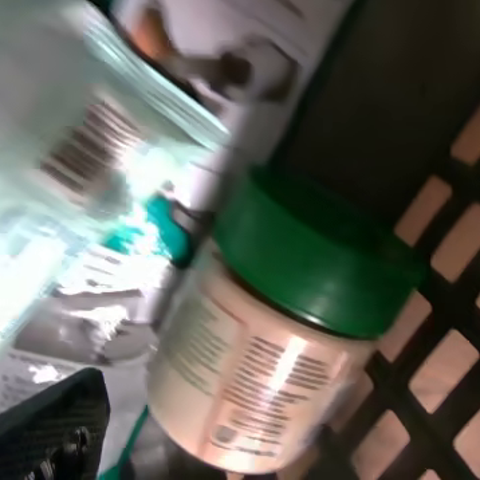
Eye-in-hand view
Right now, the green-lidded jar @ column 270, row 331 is 0.024 meters from the gripper tips.
